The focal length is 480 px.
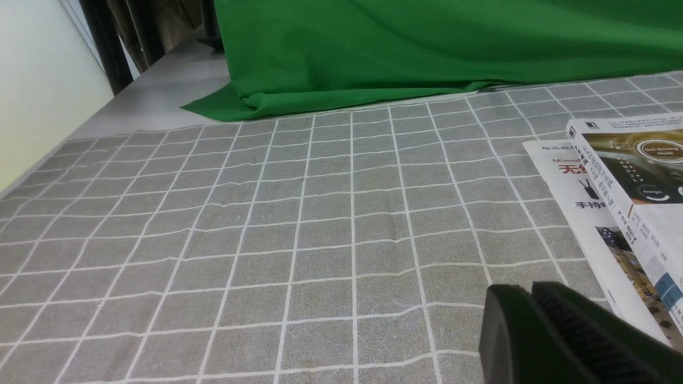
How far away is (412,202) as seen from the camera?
452 mm

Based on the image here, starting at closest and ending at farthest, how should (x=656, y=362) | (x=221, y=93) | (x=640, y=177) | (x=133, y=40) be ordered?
1. (x=656, y=362)
2. (x=640, y=177)
3. (x=221, y=93)
4. (x=133, y=40)

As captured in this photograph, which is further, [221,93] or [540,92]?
[221,93]

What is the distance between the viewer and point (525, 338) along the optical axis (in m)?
0.093

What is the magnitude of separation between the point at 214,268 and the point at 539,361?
36.3 cm

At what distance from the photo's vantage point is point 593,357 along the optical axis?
0.293 feet

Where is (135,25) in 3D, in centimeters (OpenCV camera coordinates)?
(-45.2, -37.5, 105.1)

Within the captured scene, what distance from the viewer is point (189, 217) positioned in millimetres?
493

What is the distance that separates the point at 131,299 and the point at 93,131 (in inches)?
17.21

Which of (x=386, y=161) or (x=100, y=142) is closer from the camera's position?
(x=386, y=161)

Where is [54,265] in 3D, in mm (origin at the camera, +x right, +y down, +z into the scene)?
(-275, 64, 460)

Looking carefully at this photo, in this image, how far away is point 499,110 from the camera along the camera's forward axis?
1.918ft

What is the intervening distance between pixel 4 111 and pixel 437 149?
111.3 centimetres

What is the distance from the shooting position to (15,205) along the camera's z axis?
1.892ft

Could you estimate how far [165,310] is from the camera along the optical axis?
1.258 ft

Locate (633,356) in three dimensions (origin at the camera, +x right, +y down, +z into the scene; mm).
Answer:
(51, 28, 85)

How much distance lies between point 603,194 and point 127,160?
1.797 feet

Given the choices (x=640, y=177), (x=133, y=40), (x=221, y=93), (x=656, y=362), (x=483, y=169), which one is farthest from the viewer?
(x=133, y=40)

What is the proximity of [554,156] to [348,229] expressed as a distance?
0.723 feet

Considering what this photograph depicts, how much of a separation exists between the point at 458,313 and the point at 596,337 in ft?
0.817

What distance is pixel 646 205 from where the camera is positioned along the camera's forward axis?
339 millimetres

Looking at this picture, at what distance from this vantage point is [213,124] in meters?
0.686

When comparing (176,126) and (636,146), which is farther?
(176,126)
